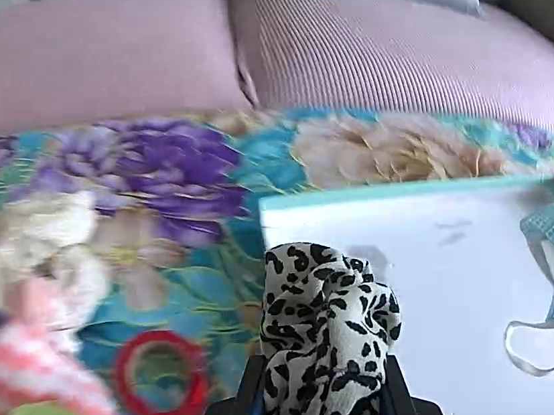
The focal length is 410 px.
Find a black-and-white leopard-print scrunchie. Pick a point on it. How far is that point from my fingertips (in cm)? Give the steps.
Where the fingertips would meet: at (316, 370), depth ≈ 13.1 cm
Black-and-white leopard-print scrunchie: at (327, 372), depth ≈ 9.6 cm
Ahead = object depth - fingertip depth = 9.6 - 13.1 = -3.5 cm
Right of the fingertips ≈ 0.3 cm
Down from the fingertips ≈ -0.9 cm
Total distance = √(ahead² + right² + down²) = √((-3.5)² + 0.3² + (-0.9)²) = 3.6 cm
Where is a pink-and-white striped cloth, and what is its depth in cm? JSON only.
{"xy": [32, 379], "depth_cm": 14.7}
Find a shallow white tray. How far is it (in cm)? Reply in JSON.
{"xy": [427, 199], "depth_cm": 32.2}
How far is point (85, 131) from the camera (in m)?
0.329
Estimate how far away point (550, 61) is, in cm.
63.0
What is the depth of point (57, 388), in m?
0.155
